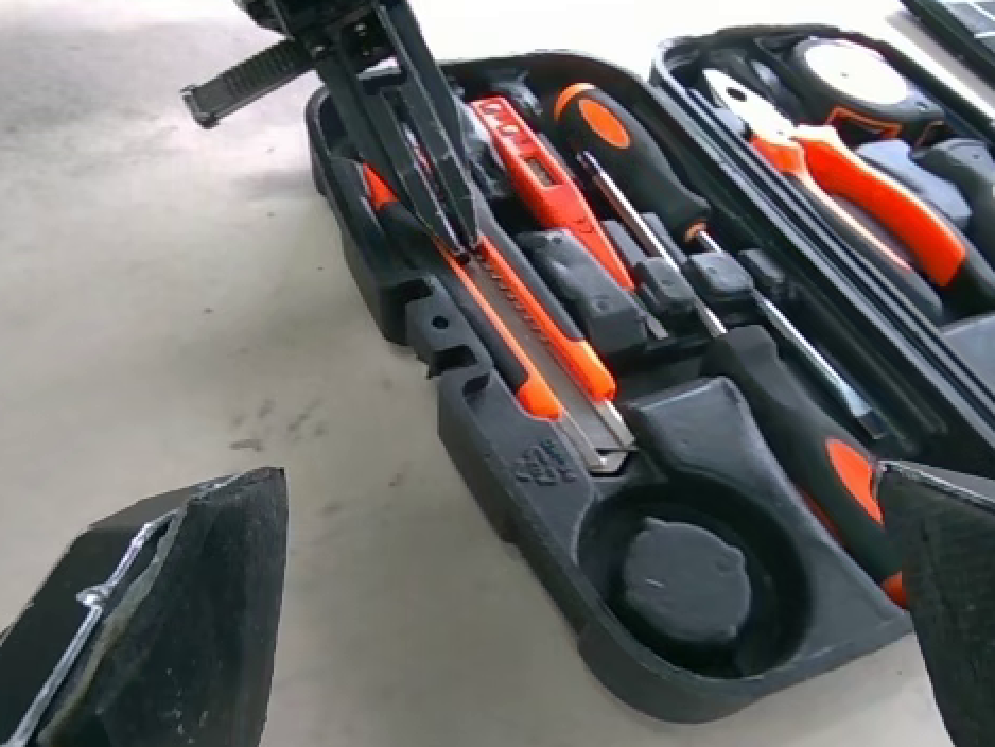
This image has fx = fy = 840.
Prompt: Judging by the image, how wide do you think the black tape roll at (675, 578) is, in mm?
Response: 32 millimetres.

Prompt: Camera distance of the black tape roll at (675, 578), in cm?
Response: 20.7 centimetres.

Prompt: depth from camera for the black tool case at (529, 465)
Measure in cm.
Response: 21.4 centimetres.

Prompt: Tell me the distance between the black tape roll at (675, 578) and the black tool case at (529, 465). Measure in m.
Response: 0.046 metres.

